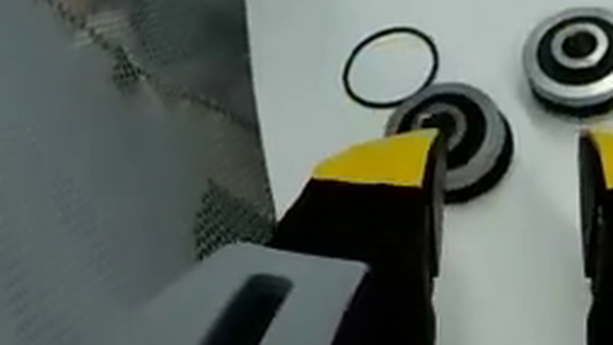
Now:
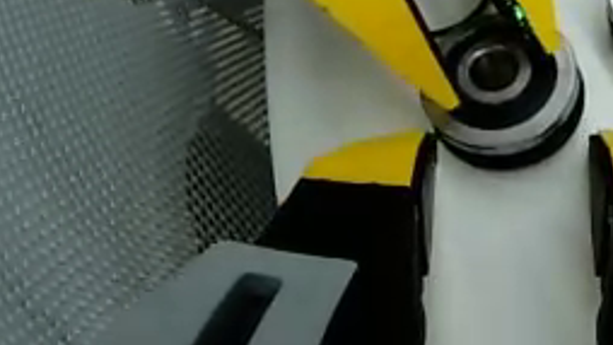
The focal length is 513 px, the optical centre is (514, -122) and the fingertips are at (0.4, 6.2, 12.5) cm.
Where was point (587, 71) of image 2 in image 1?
[514, 120]
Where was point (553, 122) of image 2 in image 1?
[486, 162]
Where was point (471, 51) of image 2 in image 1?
[418, 113]
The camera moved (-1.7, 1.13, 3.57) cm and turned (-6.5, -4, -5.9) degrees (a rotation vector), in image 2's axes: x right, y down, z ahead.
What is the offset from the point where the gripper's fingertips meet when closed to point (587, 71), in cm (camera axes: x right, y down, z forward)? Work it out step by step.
Same point in image 1: (514, 120)
Lens distortion: too large to triangulate
Estimated depth ≈ 14.1 cm
Right of the camera ≈ 2.1 cm
Down from the camera ≈ 5.6 cm
From the fingertips = (right, down, depth) - fingertips = (2.1, 5.6, 14.1) - (0.4, 6.2, 12.5) = (1.7, -0.6, 1.6) cm
Would closing now pinch that exact spot? no
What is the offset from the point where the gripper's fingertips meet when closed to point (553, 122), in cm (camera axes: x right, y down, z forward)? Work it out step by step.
Same point in image 1: (486, 162)
Lens distortion: too large to triangulate
Estimated depth ≈ 11.6 cm
Right of the camera ≈ 1.0 cm
Down from the camera ≈ 6.0 cm
From the fingertips = (right, down, depth) - fingertips = (1.0, 6.0, 11.6) - (0.4, 6.2, 12.5) = (0.6, -0.2, -0.9) cm
Would closing now pinch that exact spot? yes
